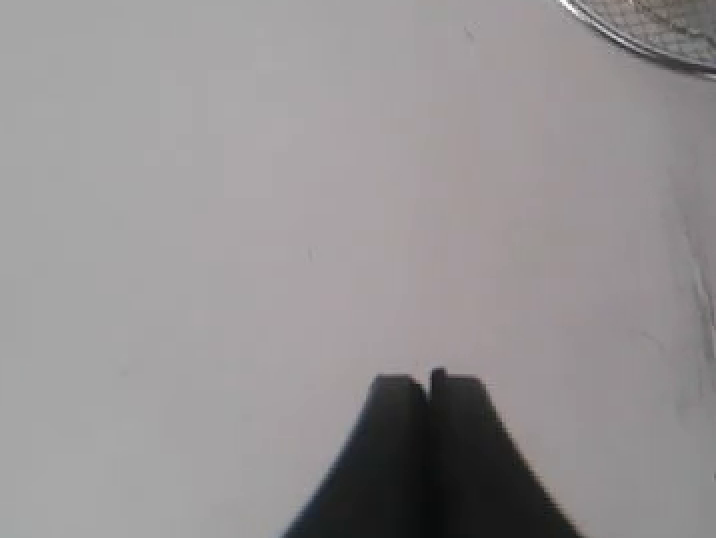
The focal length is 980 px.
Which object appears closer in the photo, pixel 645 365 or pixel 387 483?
pixel 387 483

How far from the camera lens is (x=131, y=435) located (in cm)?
41.0

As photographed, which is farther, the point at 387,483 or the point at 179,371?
the point at 179,371

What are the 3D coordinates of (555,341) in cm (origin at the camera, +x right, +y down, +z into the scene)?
(8.1, 3.0, 40.6)

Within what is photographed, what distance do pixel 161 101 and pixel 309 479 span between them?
18.0cm

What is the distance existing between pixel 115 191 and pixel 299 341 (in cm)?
10.7

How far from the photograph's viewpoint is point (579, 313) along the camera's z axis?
0.408 metres

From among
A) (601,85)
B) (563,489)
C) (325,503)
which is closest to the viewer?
(325,503)

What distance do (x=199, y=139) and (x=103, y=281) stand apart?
74 millimetres

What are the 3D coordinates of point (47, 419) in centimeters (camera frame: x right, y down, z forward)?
(-12.5, 6.0, 41.5)

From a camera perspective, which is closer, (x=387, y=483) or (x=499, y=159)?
(x=387, y=483)

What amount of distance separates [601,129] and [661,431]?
13.1cm

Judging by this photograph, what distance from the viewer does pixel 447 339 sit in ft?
1.344

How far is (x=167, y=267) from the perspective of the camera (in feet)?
1.403

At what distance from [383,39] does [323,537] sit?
0.386 m

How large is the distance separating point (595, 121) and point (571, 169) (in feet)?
0.084

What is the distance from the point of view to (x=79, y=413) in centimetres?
41.4

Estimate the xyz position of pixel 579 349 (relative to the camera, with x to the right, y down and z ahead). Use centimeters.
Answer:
(9.1, 3.3, 40.4)

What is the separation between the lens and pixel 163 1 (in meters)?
0.461

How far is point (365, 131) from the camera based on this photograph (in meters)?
0.437

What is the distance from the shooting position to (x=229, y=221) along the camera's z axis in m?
0.431

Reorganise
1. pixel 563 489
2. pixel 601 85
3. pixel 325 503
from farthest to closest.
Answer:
1. pixel 601 85
2. pixel 563 489
3. pixel 325 503

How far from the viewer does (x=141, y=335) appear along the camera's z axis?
421mm
